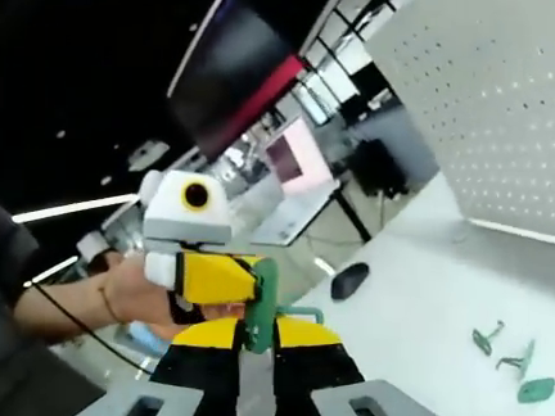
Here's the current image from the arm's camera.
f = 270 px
Find the depth of the spot at pixel (x=434, y=28). Answer: The spot at pixel (x=434, y=28) sits about 23.1 cm away.
i need the depth for the spot at pixel (x=190, y=243) Answer: It's roughly 22.4 cm from the lens.
The spot at pixel (x=167, y=360) to the spot at pixel (x=222, y=116), how far? Answer: roughly 87.9 cm
Which sits in front relative to the camera, the spot at pixel (x=342, y=236) or the spot at pixel (x=167, y=360)? Answer: The spot at pixel (x=167, y=360), I think.
Roughly how far is the spot at pixel (x=342, y=82) from the spot at pixel (x=386, y=135) in the actual scene? Answer: Estimated: 293.9 cm.
